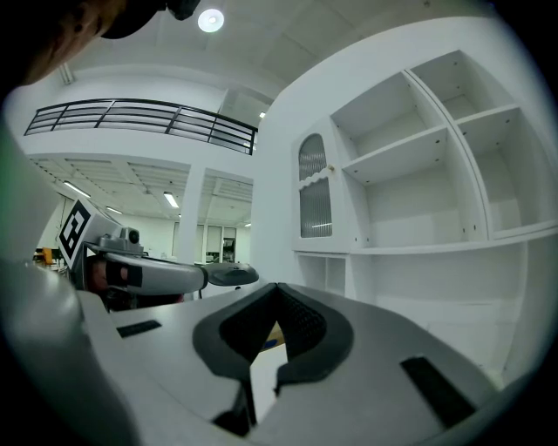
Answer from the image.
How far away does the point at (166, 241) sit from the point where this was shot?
Roughly 371.0 cm.
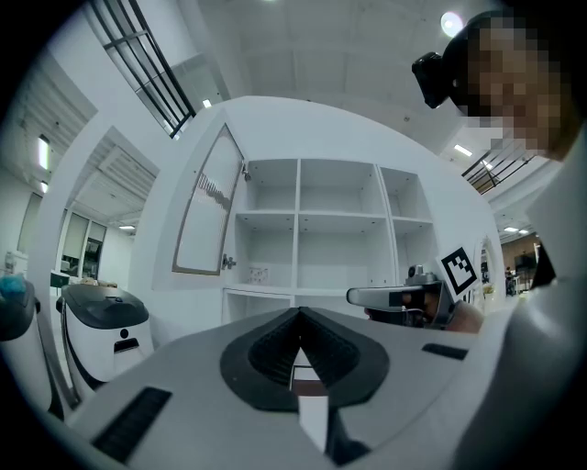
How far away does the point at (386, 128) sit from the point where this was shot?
Roughly 107.6 cm.
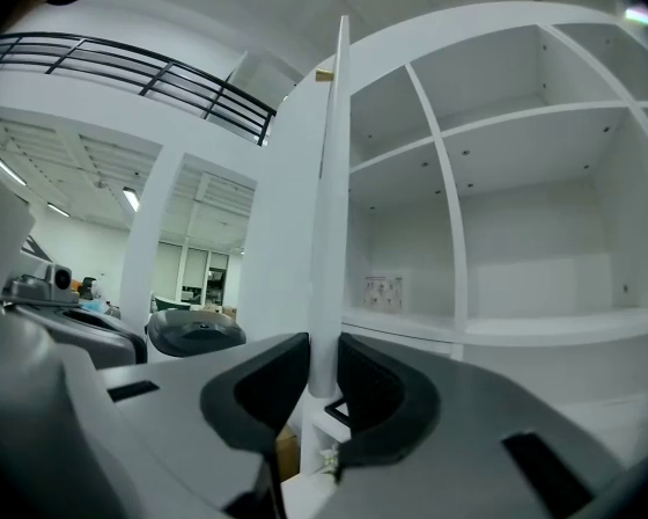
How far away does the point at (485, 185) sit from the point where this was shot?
Roughly 30.7 cm.
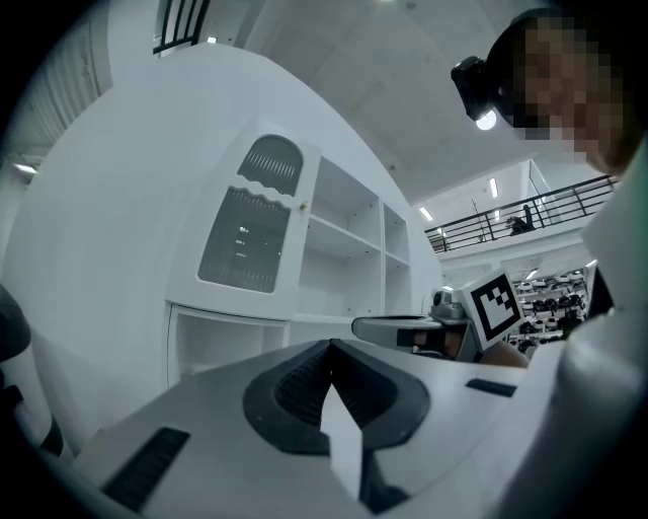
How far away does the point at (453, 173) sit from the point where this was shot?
Roughly 363.3 cm.
